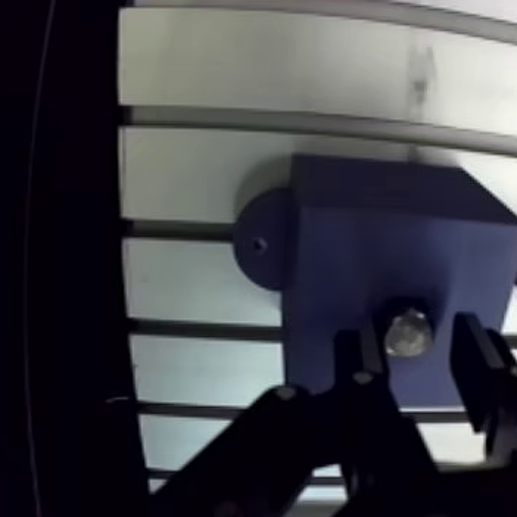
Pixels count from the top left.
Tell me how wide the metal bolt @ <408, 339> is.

1.5 centimeters

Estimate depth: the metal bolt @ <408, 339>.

17.8 centimeters

